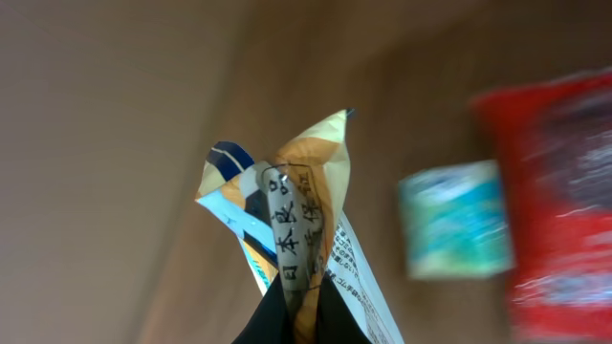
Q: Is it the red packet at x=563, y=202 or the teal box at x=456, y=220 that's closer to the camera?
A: The red packet
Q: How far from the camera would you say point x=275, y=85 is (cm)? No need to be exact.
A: 36 cm
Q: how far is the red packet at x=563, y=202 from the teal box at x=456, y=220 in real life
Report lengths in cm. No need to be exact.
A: 6 cm
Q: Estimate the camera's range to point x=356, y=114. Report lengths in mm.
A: 303 mm
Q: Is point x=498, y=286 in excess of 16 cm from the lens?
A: Yes
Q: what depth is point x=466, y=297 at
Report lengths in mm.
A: 223 mm
